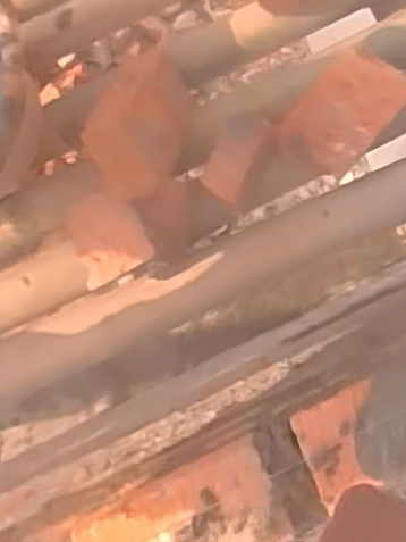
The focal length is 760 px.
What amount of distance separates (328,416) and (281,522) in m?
0.087

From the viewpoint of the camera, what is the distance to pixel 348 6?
0.752m

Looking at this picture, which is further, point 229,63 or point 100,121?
point 229,63

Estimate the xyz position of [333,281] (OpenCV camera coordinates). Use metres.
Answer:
(0.444, 0.031, 2.581)

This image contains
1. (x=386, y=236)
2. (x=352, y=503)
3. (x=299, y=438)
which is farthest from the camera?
(x=386, y=236)

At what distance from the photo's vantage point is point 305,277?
2.610m

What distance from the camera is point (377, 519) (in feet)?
1.343

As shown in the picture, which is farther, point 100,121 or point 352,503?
point 100,121

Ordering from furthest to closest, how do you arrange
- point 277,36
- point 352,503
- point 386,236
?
point 386,236
point 277,36
point 352,503

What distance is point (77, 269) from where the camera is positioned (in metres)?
0.800

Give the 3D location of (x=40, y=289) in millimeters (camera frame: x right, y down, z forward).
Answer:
(-163, 15, 807)

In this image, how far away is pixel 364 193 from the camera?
72.8cm

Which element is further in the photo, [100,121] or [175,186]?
[175,186]

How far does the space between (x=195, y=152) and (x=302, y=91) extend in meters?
0.119

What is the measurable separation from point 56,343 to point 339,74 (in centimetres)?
38.3

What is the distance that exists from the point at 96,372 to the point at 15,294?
2075mm

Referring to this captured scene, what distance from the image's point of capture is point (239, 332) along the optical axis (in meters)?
2.637

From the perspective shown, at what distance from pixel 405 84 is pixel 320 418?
31.0 centimetres

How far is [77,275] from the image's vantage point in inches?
31.55

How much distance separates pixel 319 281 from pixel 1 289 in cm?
188.6

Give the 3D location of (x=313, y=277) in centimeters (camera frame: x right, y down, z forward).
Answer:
(37.7, 2.0, 259.7)

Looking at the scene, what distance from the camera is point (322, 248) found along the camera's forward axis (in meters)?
0.746

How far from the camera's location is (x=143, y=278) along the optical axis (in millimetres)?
782
